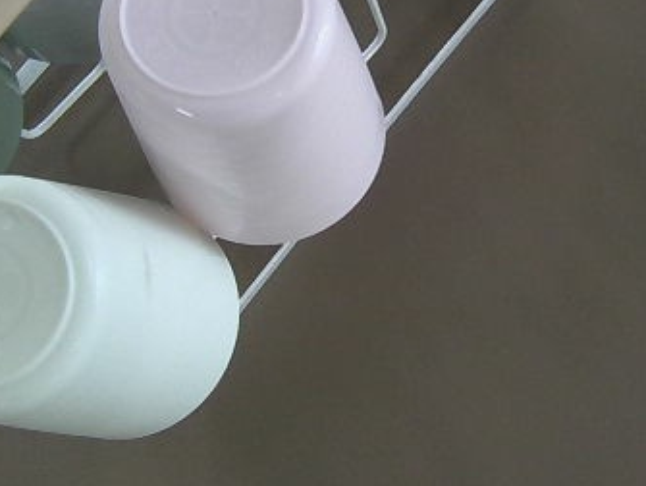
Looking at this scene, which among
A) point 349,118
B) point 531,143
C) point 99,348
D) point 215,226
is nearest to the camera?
point 99,348

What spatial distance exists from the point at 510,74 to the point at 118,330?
8.31 inches

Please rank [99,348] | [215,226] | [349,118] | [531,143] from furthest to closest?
[531,143] → [215,226] → [349,118] → [99,348]

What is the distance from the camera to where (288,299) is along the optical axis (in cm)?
37.1

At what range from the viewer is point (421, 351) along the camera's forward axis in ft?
1.20

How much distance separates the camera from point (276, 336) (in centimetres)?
37.1

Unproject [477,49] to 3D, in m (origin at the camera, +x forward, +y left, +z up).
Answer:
(0.368, -0.064, 0.081)

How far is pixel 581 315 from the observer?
1.176 ft

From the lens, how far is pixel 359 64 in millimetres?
248

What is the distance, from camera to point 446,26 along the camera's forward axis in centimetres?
36.8

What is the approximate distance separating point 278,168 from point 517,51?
170 millimetres

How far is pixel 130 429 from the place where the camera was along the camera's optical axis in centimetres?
26.6

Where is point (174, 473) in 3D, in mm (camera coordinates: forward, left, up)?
(373, 59, -92)

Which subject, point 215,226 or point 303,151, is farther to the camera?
point 215,226

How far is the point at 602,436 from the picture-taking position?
0.35m

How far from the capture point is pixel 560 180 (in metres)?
0.36

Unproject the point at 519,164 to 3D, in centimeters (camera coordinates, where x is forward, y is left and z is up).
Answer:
(36.4, -8.1, 3.2)

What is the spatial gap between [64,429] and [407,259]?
0.546ft

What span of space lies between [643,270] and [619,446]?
0.07m

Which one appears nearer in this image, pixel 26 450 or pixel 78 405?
pixel 78 405

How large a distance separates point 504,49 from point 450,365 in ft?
0.44
